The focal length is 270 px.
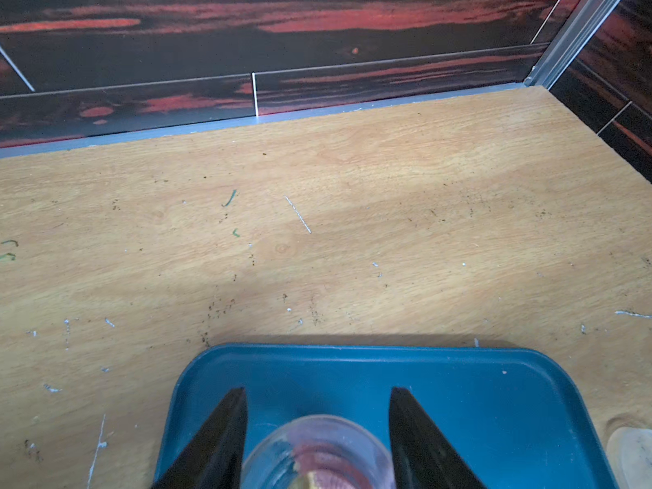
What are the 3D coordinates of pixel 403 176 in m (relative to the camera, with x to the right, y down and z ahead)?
(0.093, -0.077, 0.336)

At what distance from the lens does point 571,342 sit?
254mm

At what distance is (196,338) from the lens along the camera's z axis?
21.4 cm

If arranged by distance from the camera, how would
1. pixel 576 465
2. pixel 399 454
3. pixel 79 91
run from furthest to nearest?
pixel 79 91 → pixel 576 465 → pixel 399 454

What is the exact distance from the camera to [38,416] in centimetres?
17.5

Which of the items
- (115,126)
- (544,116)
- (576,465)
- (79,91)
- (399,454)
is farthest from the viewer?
(544,116)

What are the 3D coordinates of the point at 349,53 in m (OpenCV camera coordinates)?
(0.030, -0.230, 0.358)

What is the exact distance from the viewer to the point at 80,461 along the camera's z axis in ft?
0.549

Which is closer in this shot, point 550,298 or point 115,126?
point 550,298

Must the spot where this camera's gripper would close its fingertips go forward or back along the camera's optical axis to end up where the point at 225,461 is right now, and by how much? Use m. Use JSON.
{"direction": "back", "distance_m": 0.022}

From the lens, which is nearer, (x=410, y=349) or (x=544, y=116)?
(x=410, y=349)

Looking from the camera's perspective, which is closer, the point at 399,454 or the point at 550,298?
the point at 399,454

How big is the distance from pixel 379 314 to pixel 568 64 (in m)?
0.544

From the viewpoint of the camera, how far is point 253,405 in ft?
0.635

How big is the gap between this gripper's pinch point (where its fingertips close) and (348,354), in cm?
12.8

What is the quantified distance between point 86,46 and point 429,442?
38.0cm

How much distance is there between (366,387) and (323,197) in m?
0.180

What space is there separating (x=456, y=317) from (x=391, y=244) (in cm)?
8.5

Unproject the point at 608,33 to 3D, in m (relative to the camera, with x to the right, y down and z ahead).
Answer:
(0.417, -0.294, 0.429)

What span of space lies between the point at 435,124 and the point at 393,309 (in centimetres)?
27.5

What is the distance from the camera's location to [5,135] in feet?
0.911

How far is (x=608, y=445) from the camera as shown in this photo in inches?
8.49

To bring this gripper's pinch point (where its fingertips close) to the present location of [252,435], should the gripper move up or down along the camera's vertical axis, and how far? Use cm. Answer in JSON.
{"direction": "down", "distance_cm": 7.2}

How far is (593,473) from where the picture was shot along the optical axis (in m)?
0.199

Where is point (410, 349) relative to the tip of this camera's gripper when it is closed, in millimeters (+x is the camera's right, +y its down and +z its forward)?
(71, 27, 125)

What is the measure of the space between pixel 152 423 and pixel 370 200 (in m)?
0.266

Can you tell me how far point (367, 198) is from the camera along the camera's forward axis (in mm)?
311
